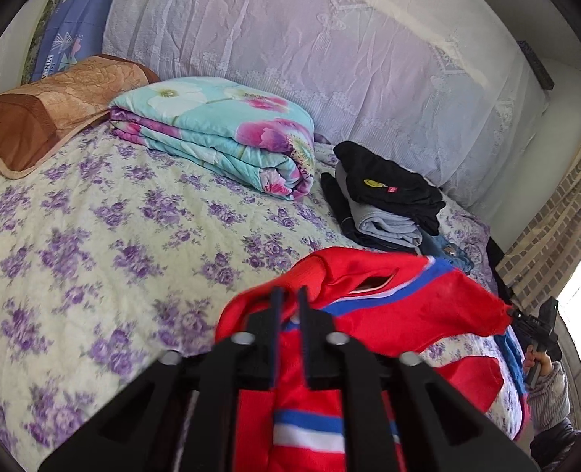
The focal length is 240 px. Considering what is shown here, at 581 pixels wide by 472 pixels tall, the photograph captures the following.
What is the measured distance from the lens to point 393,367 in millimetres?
63

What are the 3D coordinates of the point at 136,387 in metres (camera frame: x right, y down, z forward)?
(-0.045, 0.044, 0.047)

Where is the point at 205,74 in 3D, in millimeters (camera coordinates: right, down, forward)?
(-286, -545, 615)

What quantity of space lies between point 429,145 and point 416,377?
918 mm

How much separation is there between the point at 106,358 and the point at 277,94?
0.787 metres

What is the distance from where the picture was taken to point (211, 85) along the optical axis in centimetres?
50.0

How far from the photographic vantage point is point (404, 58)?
0.571m

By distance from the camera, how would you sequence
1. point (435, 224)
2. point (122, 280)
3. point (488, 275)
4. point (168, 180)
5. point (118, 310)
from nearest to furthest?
point (118, 310)
point (122, 280)
point (168, 180)
point (435, 224)
point (488, 275)

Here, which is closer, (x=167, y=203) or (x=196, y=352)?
(x=196, y=352)

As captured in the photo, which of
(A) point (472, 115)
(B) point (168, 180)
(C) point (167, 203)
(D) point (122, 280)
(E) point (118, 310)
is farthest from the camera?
(A) point (472, 115)

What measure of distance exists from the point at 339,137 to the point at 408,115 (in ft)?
0.911

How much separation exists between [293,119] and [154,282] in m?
0.494

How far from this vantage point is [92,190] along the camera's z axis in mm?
228

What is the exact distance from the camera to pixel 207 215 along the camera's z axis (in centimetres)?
30.8

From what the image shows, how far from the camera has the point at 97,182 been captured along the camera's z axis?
24.0 centimetres

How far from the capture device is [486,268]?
0.771 metres

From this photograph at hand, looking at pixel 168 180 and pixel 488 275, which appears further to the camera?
pixel 488 275

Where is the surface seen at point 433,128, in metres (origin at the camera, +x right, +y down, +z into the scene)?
(0.538, -0.401, 0.691)

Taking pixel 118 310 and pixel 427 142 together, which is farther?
pixel 427 142

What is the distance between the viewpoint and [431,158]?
0.754m

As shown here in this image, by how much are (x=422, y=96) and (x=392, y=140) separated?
0.721 ft

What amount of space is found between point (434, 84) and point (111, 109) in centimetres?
99.5

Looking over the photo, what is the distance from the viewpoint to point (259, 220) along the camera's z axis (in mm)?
352
